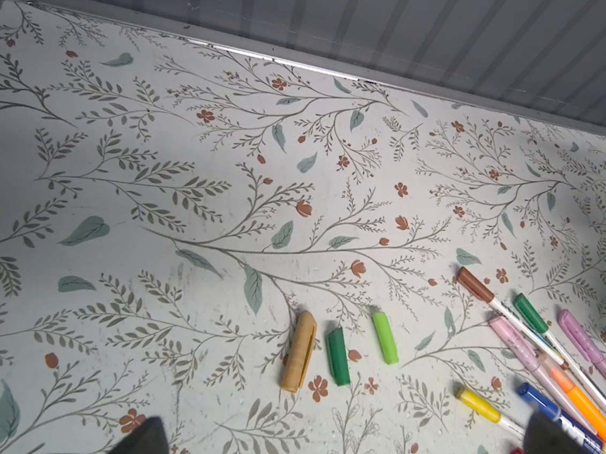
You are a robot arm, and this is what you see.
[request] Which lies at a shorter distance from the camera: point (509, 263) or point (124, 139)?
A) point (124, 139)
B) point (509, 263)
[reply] A) point (124, 139)
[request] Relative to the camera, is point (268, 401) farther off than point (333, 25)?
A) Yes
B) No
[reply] B) No
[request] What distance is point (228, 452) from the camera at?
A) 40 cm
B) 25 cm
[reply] B) 25 cm
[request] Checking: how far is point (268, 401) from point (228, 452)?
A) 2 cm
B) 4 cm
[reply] B) 4 cm
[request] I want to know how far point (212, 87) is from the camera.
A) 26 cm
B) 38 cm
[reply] B) 38 cm
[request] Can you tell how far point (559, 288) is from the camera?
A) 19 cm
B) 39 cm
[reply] B) 39 cm
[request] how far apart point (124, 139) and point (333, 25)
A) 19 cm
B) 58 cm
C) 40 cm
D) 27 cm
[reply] D) 27 cm
